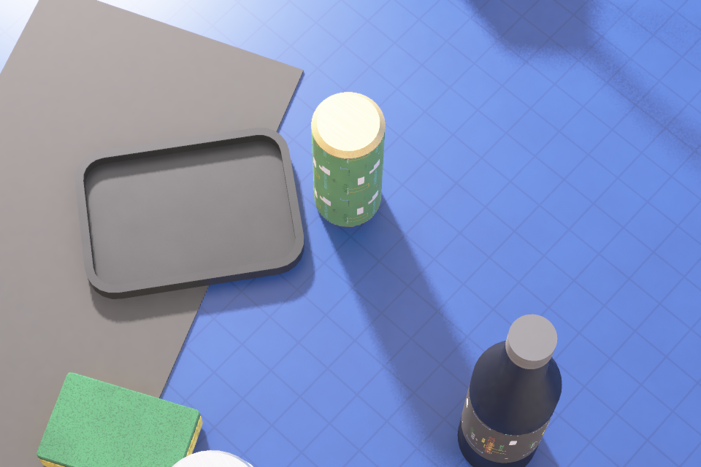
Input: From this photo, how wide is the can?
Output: A gripper closing on the can needs an opening of about 0.051 m.
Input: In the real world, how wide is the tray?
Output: The true width of the tray is 0.169 m.
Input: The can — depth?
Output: In camera coordinates, the can has a depth of 1.113 m.
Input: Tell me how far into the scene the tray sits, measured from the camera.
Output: Relative to the camera, the tray sits at a depth of 1.231 m.
